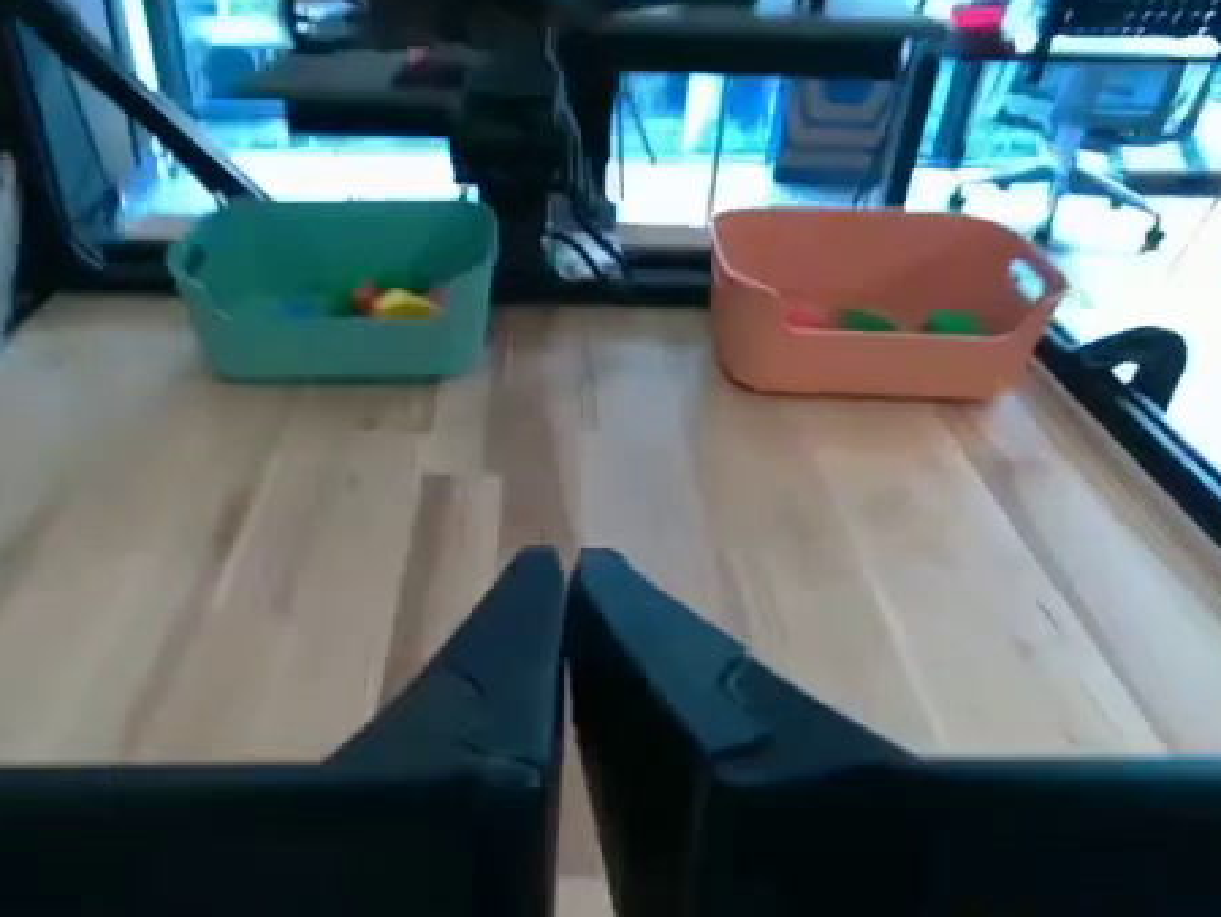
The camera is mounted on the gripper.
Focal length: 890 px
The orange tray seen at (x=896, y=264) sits twenty-five inches from the camera.
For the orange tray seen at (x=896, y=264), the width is eight inches.
